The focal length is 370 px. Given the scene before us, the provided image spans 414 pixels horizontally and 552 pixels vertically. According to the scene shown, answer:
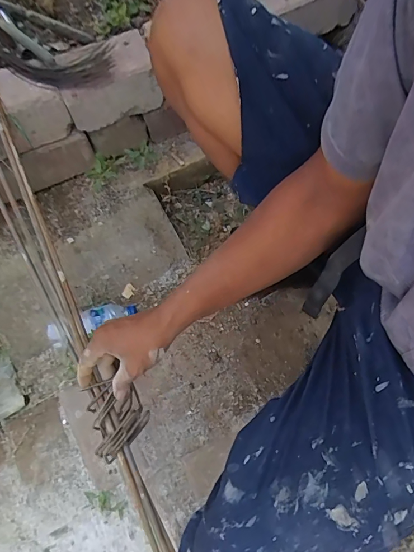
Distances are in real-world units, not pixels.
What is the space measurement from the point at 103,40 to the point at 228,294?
552mm

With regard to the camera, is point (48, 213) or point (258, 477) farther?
point (48, 213)

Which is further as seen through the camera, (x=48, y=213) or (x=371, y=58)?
(x=48, y=213)

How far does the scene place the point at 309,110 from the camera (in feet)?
1.377

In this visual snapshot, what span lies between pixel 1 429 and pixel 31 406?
60 mm

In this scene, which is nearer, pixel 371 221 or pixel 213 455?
pixel 371 221

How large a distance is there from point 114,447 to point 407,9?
0.495m

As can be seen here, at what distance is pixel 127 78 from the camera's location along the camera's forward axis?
2.293ft

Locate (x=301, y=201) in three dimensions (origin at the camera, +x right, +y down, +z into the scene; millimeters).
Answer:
(100, -76, 394)

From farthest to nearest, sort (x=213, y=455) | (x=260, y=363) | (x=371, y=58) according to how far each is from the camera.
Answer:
(x=260, y=363) > (x=213, y=455) > (x=371, y=58)

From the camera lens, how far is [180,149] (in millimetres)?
818

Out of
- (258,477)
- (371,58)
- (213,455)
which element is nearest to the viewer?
(371,58)

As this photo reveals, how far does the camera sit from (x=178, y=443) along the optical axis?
2.042 feet

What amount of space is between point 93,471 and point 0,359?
293 millimetres

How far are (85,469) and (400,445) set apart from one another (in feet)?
1.733

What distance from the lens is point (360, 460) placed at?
0.301m

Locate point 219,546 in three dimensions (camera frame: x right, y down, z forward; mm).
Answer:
(10, 221, 278)

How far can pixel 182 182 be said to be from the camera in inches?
32.56

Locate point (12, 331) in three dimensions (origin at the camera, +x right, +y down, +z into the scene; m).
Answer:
(-0.369, 0.111, 0.737)

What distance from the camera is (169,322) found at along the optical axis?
434 millimetres

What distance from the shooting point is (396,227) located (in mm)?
263

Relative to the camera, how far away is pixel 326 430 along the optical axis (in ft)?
1.066

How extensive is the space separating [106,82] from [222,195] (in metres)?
0.294
